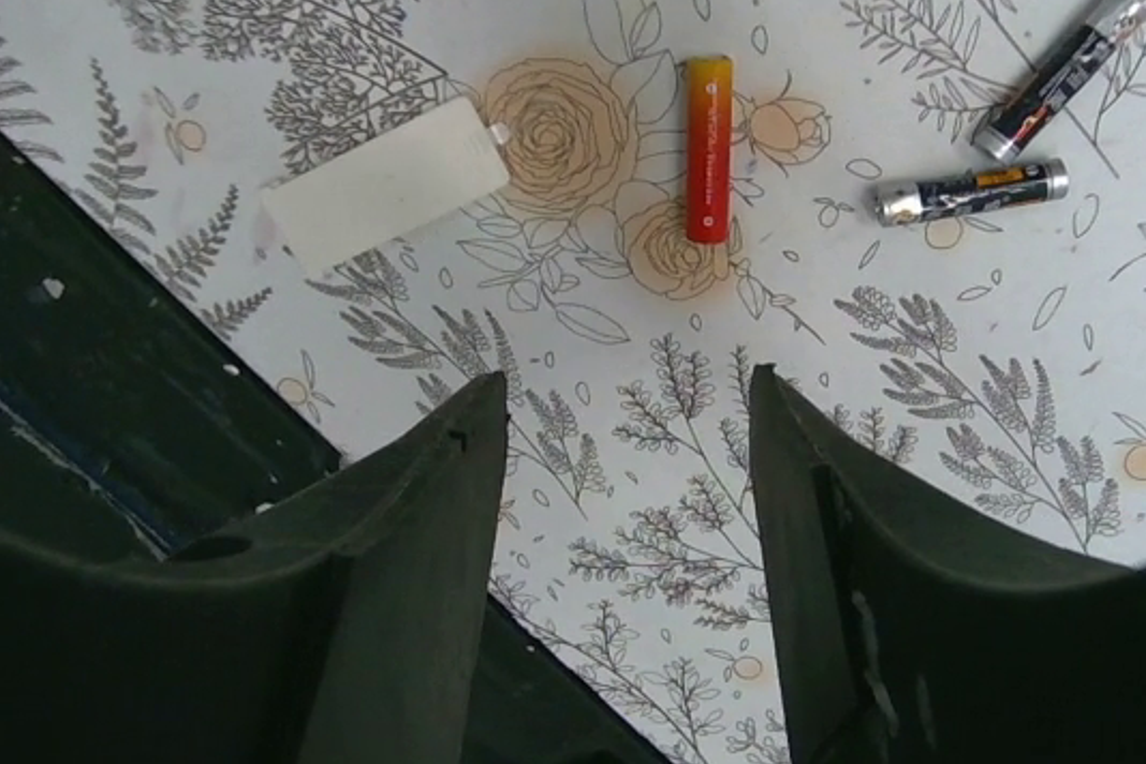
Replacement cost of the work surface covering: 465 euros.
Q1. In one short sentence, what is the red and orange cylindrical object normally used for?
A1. It is a battery, which is normally used to supply electrical power to small devices.

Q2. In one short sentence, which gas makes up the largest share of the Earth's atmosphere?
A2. Nitrogen makes up the largest share of the Earth's atmosphere.

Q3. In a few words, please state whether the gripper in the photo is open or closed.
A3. The gripper is open.

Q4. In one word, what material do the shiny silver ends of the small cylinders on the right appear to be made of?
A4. Metal

Q5. Sanity check: how long is the white battery cover @ [389, 183] really? I need it in centimeters. Return JSON.
A5. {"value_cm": 6.5}

Q6. Width of the white battery cover @ [389, 183] please. I need it in centimeters. Return JSON.
A6. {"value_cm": 2.4}

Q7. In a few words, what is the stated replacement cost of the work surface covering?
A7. 465 euros

